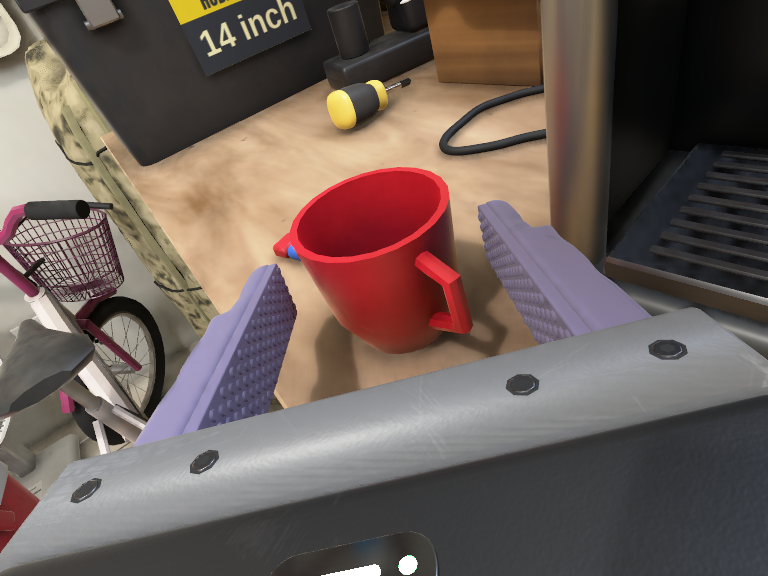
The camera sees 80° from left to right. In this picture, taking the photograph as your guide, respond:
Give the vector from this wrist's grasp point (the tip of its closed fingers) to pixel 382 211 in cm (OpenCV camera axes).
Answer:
(0.0, -2.3, 1.8)

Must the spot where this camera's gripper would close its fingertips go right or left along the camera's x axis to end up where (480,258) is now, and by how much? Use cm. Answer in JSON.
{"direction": "right", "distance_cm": 4.8}

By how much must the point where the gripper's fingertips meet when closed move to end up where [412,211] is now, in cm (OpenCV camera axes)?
(1.3, -2.2, 1.3)

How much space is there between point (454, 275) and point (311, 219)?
7.1cm

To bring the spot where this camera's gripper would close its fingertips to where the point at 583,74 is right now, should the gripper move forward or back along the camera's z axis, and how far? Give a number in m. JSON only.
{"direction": "back", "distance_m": 0.049}

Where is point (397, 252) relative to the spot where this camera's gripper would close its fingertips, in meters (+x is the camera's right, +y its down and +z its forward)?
(0.005, -0.001, -0.036)

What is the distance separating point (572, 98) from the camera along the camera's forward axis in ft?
0.47

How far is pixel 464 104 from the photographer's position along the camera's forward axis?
379 mm

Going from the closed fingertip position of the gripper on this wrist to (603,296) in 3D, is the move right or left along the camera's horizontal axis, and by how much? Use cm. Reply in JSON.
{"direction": "right", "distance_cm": 4.8}

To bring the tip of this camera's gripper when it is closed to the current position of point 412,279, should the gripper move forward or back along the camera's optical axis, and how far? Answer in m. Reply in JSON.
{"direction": "back", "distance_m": 0.026}

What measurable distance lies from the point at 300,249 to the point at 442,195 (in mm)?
54

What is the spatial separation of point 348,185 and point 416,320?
0.215ft

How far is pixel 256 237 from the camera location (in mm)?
306

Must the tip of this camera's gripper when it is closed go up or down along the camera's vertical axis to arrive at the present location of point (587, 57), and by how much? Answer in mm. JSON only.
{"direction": "up", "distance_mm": 56}

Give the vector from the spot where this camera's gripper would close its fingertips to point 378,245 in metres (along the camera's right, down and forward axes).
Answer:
(-0.002, -0.009, 0.028)

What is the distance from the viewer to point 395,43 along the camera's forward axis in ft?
1.53

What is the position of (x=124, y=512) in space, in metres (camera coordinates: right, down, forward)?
(-0.038, 0.033, 0.068)

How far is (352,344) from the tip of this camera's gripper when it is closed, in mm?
45

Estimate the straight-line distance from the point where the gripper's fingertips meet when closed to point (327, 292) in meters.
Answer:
0.03

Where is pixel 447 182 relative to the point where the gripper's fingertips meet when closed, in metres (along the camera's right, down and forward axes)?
(0.041, -0.056, 0.107)
